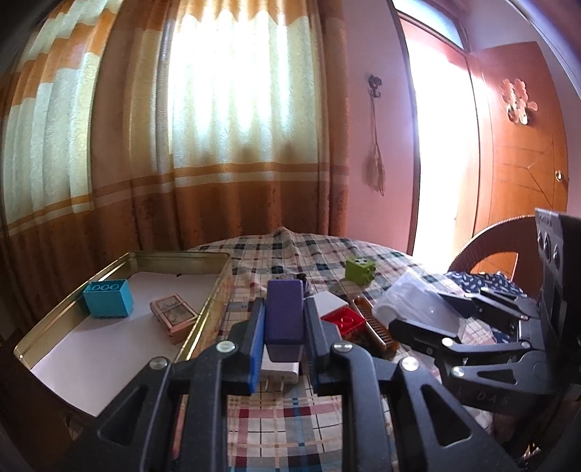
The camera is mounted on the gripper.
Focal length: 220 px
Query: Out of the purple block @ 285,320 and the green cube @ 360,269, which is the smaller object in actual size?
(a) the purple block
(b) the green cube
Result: a
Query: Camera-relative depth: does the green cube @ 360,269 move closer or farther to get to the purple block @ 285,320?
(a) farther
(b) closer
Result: b
